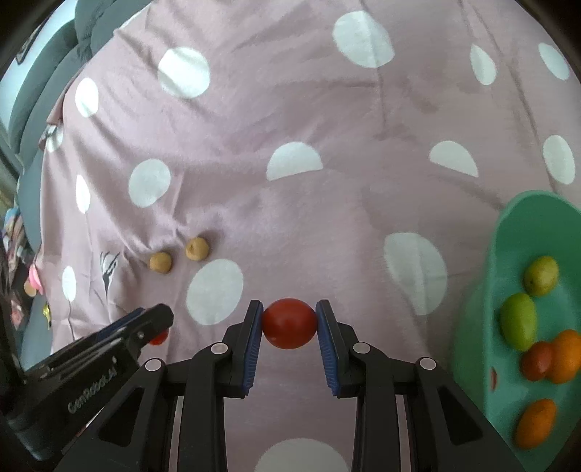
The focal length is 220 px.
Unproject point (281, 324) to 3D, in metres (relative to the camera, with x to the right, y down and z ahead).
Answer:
(-0.004, 0.037, 0.106)

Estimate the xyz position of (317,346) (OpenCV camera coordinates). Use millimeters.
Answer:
(21, 73, 155)

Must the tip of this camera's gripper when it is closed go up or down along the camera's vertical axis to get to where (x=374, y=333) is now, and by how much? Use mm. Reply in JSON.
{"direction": "down", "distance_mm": 19}

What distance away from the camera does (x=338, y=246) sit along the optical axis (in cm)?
17.8

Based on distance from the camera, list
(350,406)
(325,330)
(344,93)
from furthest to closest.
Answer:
(344,93) → (350,406) → (325,330)

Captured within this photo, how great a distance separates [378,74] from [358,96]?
38 mm

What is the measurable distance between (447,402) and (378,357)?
34 mm

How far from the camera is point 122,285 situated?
8.59 inches

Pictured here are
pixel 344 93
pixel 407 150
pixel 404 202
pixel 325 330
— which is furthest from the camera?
pixel 407 150

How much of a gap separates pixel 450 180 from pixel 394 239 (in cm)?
11.0

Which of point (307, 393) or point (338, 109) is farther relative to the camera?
point (338, 109)

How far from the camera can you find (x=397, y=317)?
119 millimetres

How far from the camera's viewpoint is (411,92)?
0.622ft

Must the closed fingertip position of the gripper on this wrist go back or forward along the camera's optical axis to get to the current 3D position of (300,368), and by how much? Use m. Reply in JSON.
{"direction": "forward", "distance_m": 0.020}

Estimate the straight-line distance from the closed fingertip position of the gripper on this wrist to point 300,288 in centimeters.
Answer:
5.7

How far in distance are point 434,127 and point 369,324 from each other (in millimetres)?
256

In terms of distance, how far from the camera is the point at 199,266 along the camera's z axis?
0.770ft

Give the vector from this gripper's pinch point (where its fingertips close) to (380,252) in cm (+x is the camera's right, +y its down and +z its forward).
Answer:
(6.1, -3.4, 1.5)

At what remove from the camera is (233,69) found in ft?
0.577

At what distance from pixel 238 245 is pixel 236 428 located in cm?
17.7

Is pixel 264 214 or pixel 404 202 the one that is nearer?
pixel 404 202

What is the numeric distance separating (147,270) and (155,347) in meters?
0.109

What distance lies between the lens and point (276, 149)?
0.846 feet

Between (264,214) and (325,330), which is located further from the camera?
(264,214)

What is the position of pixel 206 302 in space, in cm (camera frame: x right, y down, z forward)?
(-8.2, 5.4, 20.7)

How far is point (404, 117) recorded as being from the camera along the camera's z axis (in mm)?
211

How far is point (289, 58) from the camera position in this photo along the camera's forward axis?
6.66 inches
